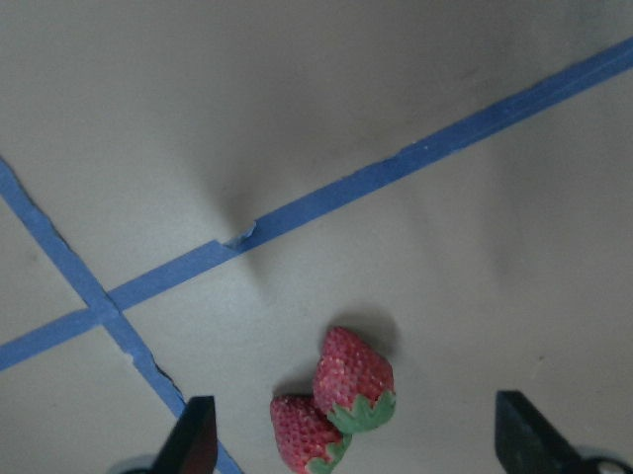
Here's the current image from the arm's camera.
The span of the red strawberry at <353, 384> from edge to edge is 33 mm.
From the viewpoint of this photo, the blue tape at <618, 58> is 153 mm away.
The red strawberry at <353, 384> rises 31 mm from the table.
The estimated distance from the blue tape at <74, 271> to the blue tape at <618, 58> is 207 mm.
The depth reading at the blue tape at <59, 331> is 182 mm.
